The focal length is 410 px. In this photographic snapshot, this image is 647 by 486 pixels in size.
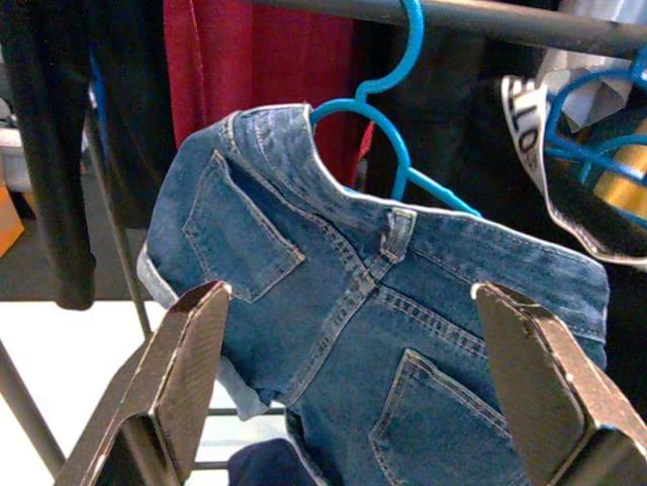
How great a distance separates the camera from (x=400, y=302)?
0.247 m

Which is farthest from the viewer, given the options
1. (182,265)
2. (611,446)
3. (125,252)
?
(125,252)

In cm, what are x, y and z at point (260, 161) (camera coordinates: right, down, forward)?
(-3.9, -4.6, 23.7)

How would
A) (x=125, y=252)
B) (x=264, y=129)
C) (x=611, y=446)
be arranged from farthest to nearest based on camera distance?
(x=125, y=252) > (x=264, y=129) > (x=611, y=446)

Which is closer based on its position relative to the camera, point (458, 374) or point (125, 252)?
point (458, 374)

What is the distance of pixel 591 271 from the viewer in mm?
195

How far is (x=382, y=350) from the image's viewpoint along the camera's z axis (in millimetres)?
271

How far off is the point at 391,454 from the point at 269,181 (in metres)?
0.216

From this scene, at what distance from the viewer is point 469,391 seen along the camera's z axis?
24.3cm

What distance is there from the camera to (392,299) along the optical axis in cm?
24.9

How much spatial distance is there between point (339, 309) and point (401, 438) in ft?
0.347

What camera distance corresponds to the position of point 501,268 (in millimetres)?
206

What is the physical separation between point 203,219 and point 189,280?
5.7 centimetres

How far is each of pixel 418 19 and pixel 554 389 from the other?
186mm

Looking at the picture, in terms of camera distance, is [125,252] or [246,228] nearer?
[246,228]

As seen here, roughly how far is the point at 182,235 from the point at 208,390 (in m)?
0.240

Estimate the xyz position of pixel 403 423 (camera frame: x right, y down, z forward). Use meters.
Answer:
(0.053, 0.125, 0.284)

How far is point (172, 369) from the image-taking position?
0.073 metres

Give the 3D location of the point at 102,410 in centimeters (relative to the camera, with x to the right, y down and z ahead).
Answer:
(-3.7, 2.7, 6.7)

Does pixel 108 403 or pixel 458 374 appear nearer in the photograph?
pixel 108 403

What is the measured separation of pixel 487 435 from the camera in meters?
0.245

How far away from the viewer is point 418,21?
7.89 inches

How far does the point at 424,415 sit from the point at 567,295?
12.5 cm
